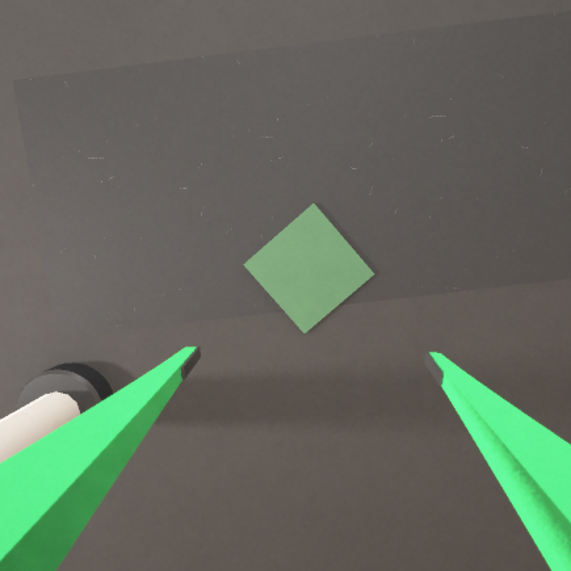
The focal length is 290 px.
300mm forward along the gripper axis — would that still leave it short of the tile? Answer: no
In the wrist-mounted camera's frame, is an up or a down shift needed to point at point (133,530)? Answer: down
Relative to my fingertips, how far to the side is the tile? Use millimetres. Answer: 6mm to the left
